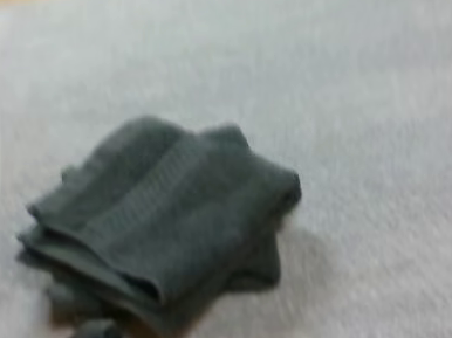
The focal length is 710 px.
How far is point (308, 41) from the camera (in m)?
0.656
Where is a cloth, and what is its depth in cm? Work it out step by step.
Location: (165, 218)
Edge pixels: (89, 157), (269, 287)
Size in pixels = √((269 - 89)² + (287 - 157)²) = 222 px
Real size ≈ 16.2 cm
Depth = focal length · real size / size in pixels = 710 · 16.2 / 222 = 51.8 cm
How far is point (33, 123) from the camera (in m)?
0.621
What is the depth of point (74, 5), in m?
0.751
